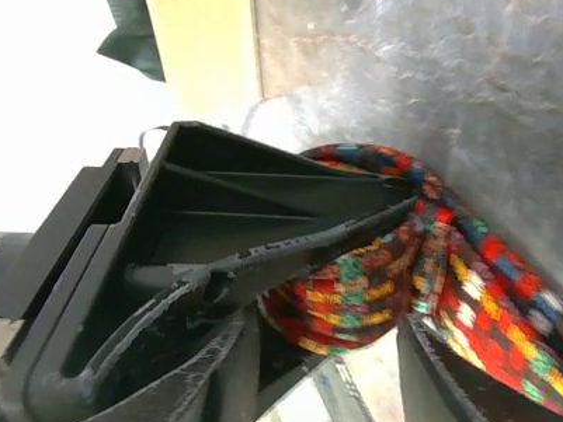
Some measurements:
1. Can you tell how far the spot at (x=86, y=366) is from the camera? Measure in cm. No need to be exact. Number only.
10
2. For the spot at (x=219, y=37) and the spot at (x=441, y=330), how much farther from the camera is the first? Measure in cm. No need to be exact. Number only.
14
3. Estimate the camera's range to the spot at (x=396, y=2). Measure in cm. No need to be exact. Number only.
16
4. What's the spatial distance between the spot at (x=219, y=37) and the spot at (x=396, y=2)? Measure in cm. No need to be exact. Number only.
18
5. Find the distance between the spot at (x=371, y=56) and the camera. Measure in cm. No need to be exact. Number only.
19
6. What's the camera's distance to the spot at (x=128, y=414)? Measure in cm. No need to be exact. Number only.
8
